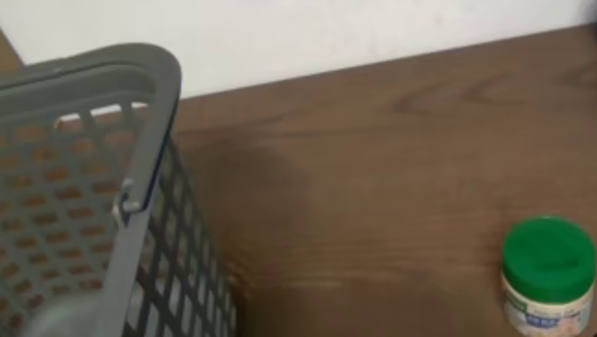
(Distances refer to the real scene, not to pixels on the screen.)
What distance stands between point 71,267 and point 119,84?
0.795 feet

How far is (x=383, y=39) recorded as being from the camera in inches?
30.97

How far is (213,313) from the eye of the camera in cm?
46.4

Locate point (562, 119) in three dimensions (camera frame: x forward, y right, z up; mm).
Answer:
(651, 285, 53)

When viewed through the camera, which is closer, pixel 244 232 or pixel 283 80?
pixel 244 232

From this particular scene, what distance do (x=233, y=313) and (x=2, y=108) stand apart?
0.261 m

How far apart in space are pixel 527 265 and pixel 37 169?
0.391 m

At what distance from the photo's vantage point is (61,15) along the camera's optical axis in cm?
77.6

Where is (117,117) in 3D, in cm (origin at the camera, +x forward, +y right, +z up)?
(45.8, -14.0, 3.9)

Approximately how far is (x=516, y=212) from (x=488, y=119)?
0.448 feet

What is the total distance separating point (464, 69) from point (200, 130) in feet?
1.153

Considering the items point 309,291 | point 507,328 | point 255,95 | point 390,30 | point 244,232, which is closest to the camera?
point 507,328

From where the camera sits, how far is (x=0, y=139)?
485 millimetres

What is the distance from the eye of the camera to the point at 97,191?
0.509m

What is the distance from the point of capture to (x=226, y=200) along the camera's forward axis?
69.6cm

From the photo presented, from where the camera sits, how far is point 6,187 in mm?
504

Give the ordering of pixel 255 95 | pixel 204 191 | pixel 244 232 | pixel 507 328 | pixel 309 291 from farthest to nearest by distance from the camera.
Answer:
1. pixel 255 95
2. pixel 204 191
3. pixel 244 232
4. pixel 309 291
5. pixel 507 328

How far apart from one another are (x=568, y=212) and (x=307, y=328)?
0.267m

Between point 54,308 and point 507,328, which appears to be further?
point 54,308

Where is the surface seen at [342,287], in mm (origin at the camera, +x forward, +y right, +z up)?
(574, 42, -113)

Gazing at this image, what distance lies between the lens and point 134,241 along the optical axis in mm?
298

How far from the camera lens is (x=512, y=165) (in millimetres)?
626
